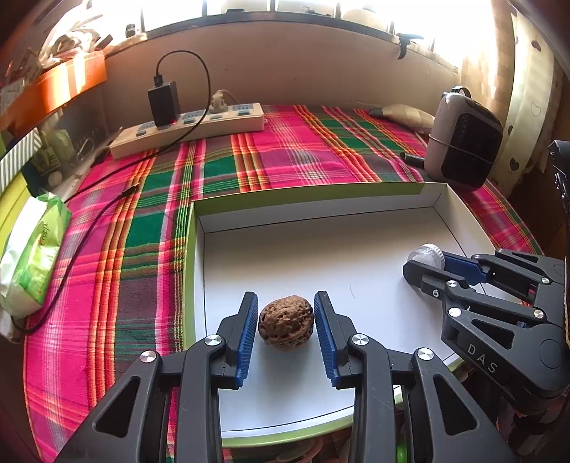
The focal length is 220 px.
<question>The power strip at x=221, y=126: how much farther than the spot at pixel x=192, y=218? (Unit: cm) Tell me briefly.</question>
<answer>13.9 cm more distance.</answer>
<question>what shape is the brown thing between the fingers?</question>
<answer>Roundish, with a wrinkled surface</answer>
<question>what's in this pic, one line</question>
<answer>Two black robot arms working over a white, green-edged tray on a plaid-covered table, one of them with its fingers around a walnut.</answer>
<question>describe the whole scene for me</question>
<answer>A shallow white tray with a green rim sits on a table covered in bright plaid cloth. A gripper with blue-tipped fingers is around a brown walnut over the tray, and a second black arm at the right has a small whitish object at its tip. Behind the tray are a power strip with a black plug in it and a dark rounded device, with windows at the back.</answer>
